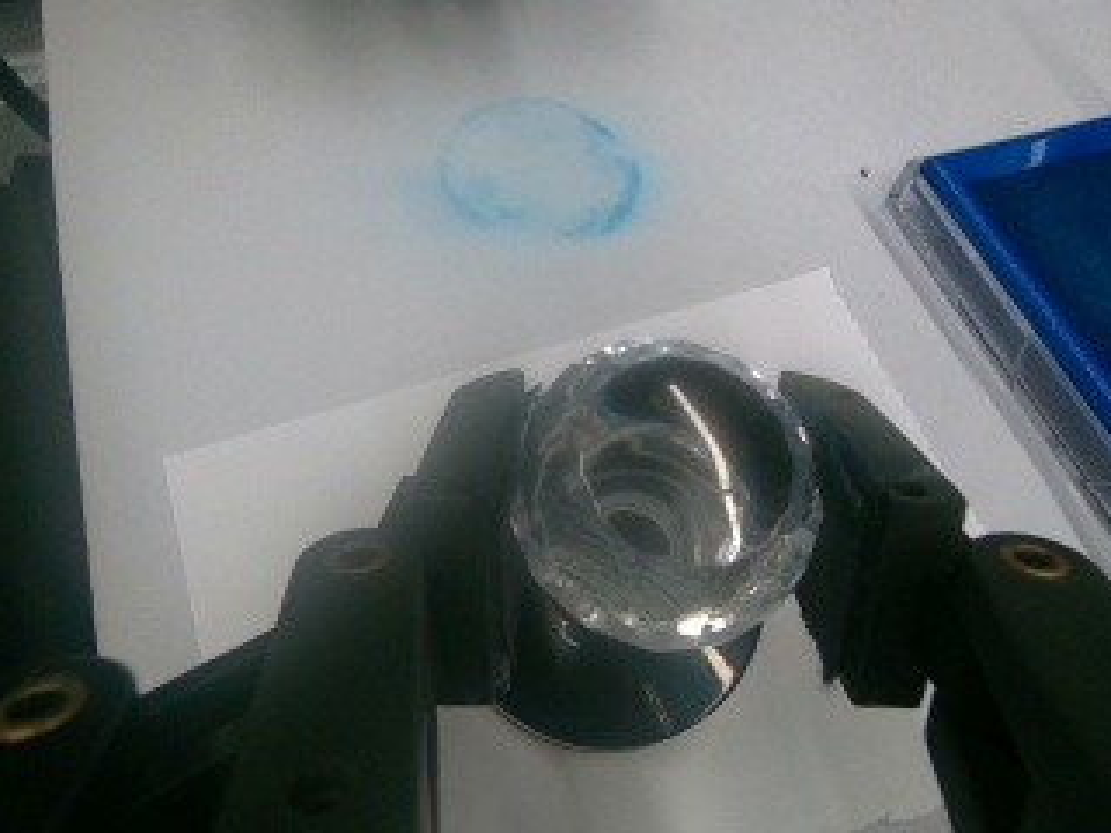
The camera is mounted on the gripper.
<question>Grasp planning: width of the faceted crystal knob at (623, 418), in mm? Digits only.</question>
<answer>35</answer>
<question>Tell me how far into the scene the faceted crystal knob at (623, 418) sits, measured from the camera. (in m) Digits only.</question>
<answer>0.092</answer>
